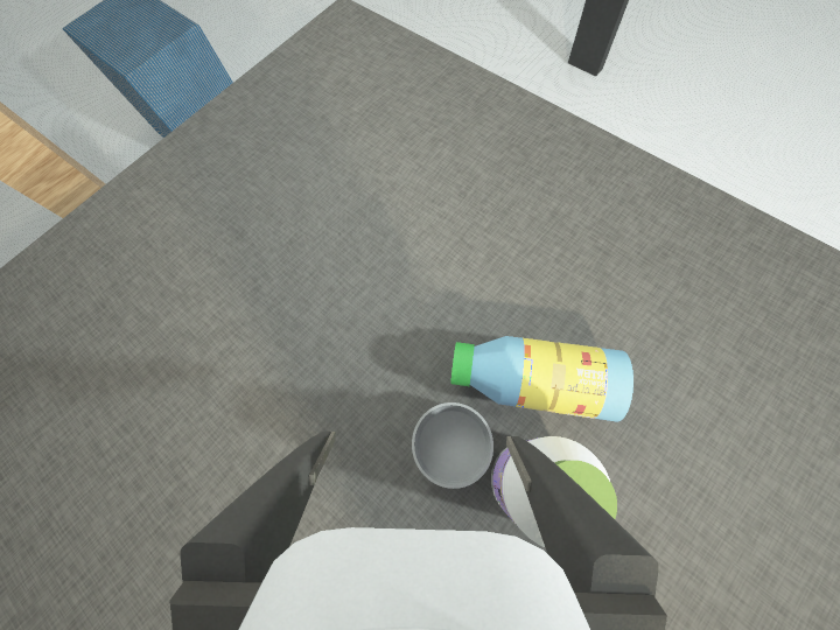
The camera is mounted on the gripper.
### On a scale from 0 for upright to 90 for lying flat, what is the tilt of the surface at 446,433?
90°

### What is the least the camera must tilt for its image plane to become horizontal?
21°

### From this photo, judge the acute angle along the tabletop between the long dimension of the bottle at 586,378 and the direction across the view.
9°

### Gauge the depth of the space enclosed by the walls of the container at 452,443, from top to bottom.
2 centimeters

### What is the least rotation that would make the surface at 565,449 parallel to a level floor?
59°

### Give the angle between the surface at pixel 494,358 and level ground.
27°

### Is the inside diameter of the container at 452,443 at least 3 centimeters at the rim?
yep

